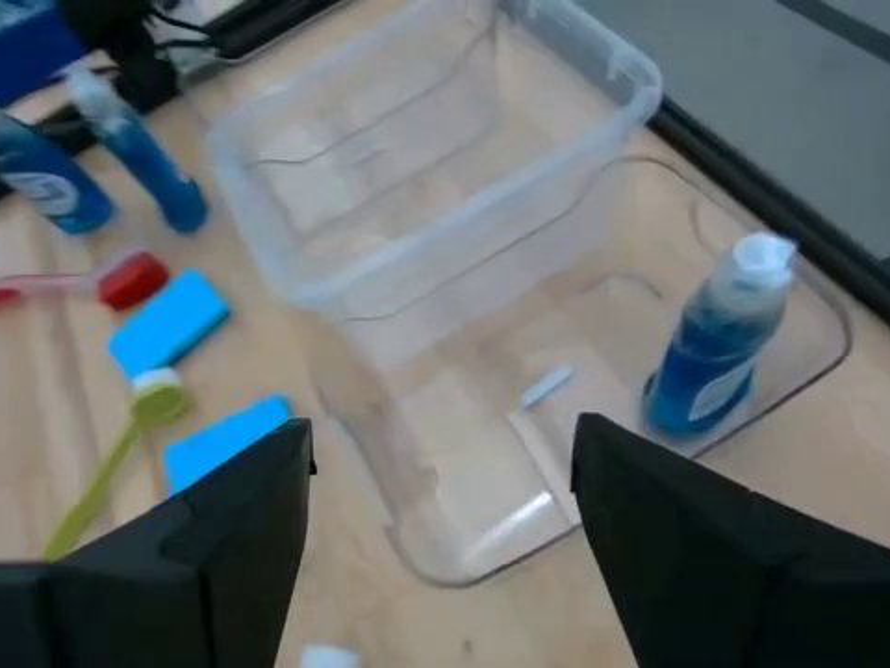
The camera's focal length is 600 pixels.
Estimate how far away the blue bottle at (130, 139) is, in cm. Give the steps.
True span: about 16.6 cm
Edge pixels: (73, 69), (200, 226)
Apparent span = sqrt((200 - 73)^2 + (226 - 69)^2) = 202 px
Depth = focal length * true span / apparent span = 600 * 16.6 / 202 = 49.3 cm
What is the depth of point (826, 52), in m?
1.495
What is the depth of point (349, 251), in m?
0.522
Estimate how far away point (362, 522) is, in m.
0.407
